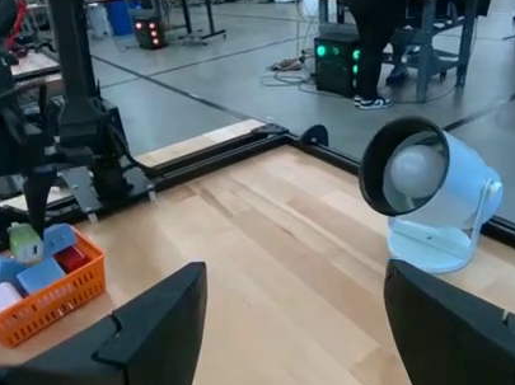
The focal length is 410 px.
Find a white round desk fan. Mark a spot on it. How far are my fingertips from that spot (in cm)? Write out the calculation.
Where the fingertips would meet: at (301, 279), depth ≈ 10.9 cm
White round desk fan: at (431, 186), depth ≈ 43.8 cm
Forward = object depth - fingertip depth = 43.8 - 10.9 = 32.9 cm
Right of the fingertips ≈ 17.0 cm
Down from the fingertips ≈ -4.3 cm
Distance = √(forward² + right² + down²) = √(32.9² + 17.0² + (-4.3)²) = 37.3 cm
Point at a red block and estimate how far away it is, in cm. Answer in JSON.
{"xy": [73, 258], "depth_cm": 53.2}
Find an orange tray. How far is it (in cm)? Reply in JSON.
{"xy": [47, 305], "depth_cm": 48.2}
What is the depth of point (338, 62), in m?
3.61
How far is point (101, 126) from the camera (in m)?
0.65
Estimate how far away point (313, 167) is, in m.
0.78
